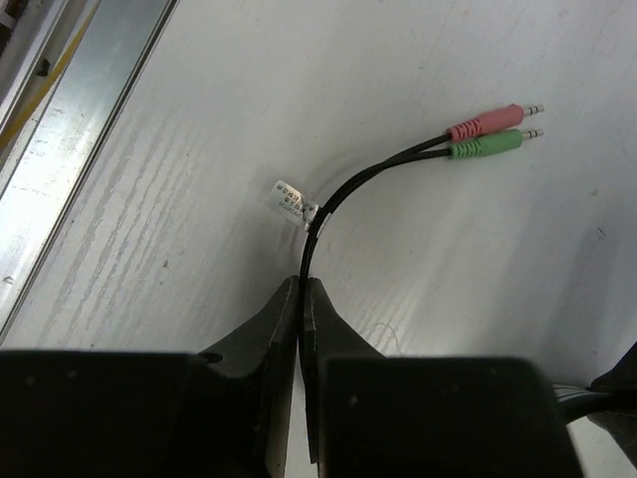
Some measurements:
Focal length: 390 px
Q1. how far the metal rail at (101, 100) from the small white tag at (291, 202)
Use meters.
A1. My estimate is 0.073 m.

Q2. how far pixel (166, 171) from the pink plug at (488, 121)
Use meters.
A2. My estimate is 0.127 m.

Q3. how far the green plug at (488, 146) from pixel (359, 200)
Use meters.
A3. My estimate is 0.058 m.

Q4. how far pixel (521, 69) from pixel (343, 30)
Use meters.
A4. My estimate is 0.078 m.

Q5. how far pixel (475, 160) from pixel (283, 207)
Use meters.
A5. My estimate is 0.083 m.

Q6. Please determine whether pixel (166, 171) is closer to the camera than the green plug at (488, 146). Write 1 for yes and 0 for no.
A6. 1

